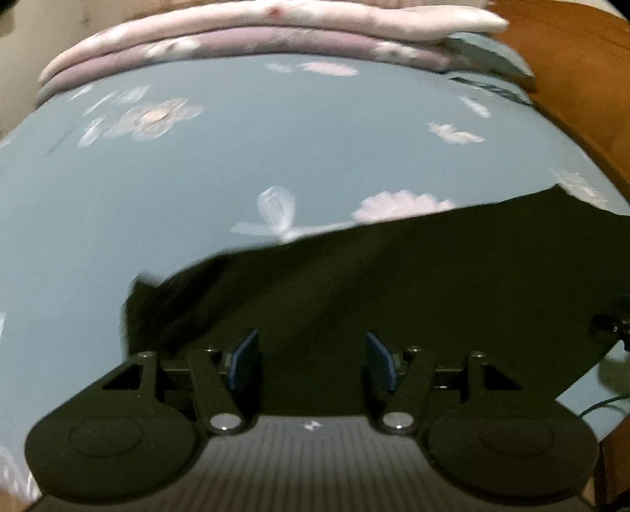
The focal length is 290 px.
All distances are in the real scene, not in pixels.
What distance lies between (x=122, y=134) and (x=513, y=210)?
60.2 centimetres

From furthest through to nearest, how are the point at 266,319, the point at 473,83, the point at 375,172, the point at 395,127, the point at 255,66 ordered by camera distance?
the point at 473,83
the point at 255,66
the point at 395,127
the point at 375,172
the point at 266,319

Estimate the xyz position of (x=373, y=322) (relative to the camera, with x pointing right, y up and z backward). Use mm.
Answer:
(44, -40, -203)

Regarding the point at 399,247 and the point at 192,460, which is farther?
the point at 399,247

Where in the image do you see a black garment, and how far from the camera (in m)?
[394, 284], 0.224 m

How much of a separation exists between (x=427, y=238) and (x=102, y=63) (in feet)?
3.930

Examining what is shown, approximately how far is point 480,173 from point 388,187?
183 millimetres

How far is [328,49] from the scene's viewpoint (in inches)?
30.52

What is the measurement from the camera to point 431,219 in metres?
0.270

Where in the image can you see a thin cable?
[606,402]

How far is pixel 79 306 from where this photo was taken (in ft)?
0.638

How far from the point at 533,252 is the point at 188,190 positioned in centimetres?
39.6

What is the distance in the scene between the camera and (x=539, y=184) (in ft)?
1.297

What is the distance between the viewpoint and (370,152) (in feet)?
1.216

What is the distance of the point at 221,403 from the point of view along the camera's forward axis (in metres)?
0.069

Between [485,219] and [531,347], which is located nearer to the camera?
[531,347]

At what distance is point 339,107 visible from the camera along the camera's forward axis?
1.533ft

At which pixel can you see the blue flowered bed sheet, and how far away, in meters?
(236,177), 0.309 meters

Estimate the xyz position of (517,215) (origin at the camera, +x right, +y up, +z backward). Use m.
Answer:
(0.263, 0.065, -0.305)

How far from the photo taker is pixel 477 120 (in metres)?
0.542
